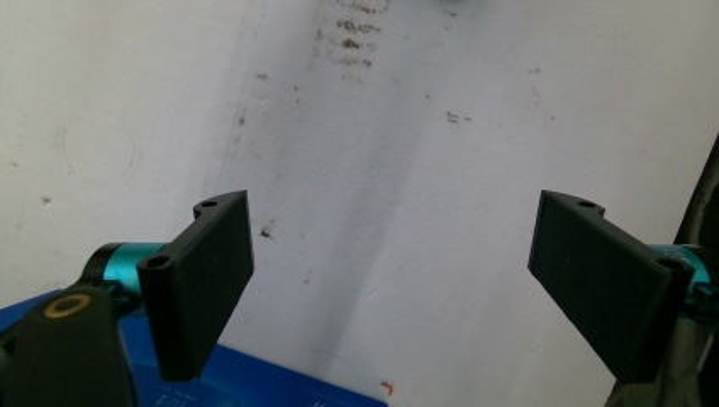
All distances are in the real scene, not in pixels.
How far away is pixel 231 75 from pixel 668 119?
0.283 meters

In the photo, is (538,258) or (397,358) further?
(397,358)

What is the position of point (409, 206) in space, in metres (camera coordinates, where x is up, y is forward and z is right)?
(-0.002, 0.244, 0.033)

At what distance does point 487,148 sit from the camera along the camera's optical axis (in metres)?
0.238

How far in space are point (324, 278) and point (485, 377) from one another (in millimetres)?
130

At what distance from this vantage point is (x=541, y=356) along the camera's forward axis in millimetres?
250

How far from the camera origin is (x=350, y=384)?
25.7 centimetres

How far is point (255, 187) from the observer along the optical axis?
0.810ft

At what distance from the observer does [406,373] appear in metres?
0.255

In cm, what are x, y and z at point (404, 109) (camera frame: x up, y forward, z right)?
(6.1, 23.8, 2.9)

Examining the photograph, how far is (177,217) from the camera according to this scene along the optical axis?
0.251 metres

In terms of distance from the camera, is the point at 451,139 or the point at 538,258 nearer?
the point at 538,258

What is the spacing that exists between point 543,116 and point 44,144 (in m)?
0.335

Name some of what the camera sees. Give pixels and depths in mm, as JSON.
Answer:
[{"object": "blue box", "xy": [255, 382], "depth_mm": 230}]

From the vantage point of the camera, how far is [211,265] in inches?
3.18

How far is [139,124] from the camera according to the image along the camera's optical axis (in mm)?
246

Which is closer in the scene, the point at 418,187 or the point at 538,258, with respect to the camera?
the point at 538,258

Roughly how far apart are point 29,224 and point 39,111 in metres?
0.080
